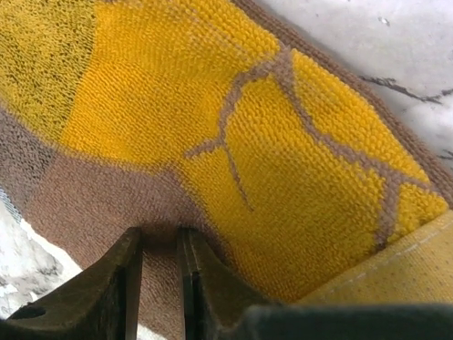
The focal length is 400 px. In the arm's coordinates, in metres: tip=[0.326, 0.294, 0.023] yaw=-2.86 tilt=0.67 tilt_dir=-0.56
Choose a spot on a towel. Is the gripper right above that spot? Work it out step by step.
Towel: pixel (143, 106)
Going straight down, the gripper lands at: (161, 235)
Error right in the picture: about -0.005 m
Error up in the picture: about 0.048 m
Picture right, in the arm's axes = (cos(yaw), sin(yaw)) = (cos(-2.86), sin(-2.86)) = (-0.961, -0.278)
Picture up, in the arm's axes = (-sin(yaw), cos(yaw)) = (0.278, -0.961)
Move = error right * picture right + error up * picture up = -0.005 * (-0.961, -0.278) + 0.048 * (0.278, -0.961) = (0.018, -0.045) m
Target = tip + move = (0.326, 0.294) + (0.018, -0.045) = (0.344, 0.249) m
Distance to move = sqrt(0.018^2 + (-0.045)^2) = 0.048 m
Lined up (within 0.02 m)? 0.048 >= 0.02, so no
